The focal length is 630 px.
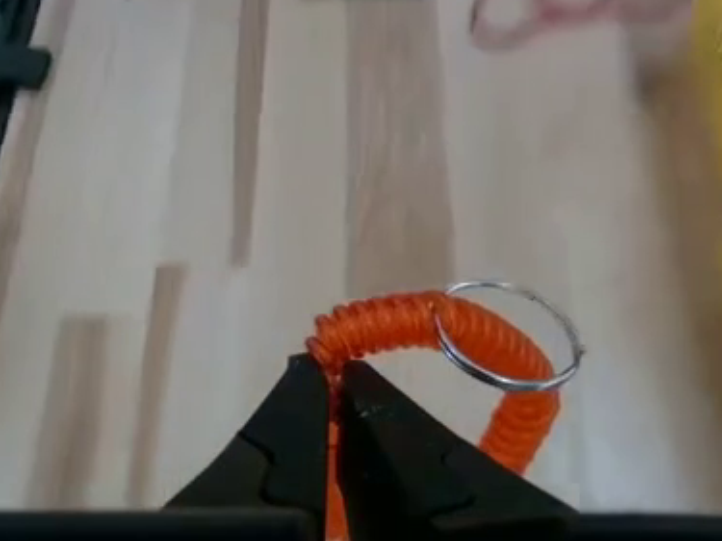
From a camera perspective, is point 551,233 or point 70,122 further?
point 70,122

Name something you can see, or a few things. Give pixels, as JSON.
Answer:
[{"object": "metal ring", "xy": [507, 335]}]

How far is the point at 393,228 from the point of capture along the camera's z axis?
0.938ft

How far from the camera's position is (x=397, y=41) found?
0.330m

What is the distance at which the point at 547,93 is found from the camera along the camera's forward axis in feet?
1.028

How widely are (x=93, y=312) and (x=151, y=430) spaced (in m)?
0.063

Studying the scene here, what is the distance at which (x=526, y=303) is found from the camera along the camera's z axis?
26.9 cm

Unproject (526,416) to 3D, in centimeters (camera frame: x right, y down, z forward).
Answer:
(2.9, 2.6, 11.7)

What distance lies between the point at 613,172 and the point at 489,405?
0.121 metres

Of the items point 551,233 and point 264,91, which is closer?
point 551,233

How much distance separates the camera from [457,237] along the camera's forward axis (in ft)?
0.929

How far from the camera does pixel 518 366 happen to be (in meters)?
0.113

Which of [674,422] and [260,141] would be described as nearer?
[674,422]

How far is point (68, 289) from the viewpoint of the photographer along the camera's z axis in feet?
0.907

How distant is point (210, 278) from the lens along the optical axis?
0.910 ft

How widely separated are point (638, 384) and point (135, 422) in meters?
0.201

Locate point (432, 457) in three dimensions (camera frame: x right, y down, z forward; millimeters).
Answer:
(8, 21, 71)

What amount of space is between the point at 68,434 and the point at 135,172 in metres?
0.131
